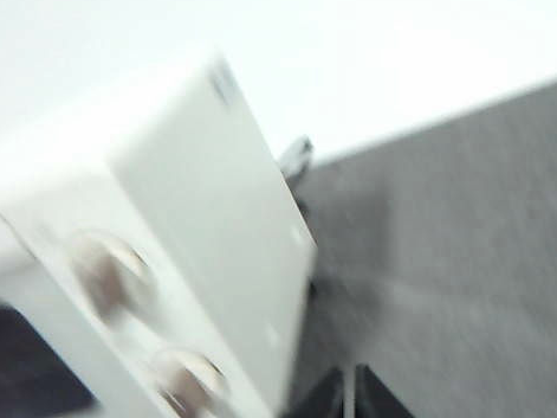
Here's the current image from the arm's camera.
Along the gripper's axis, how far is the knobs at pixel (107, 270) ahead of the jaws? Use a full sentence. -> Projected onto the approach axis, the distance from the fingertips to the knobs at pixel (107, 270) comes to 13.1cm.
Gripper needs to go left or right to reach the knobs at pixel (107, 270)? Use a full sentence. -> With the gripper as reference, the knobs at pixel (107, 270) sit to the left.
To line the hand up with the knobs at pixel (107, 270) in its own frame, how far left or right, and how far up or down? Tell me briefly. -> You'd move 11.5cm to the left and 2.7cm down.
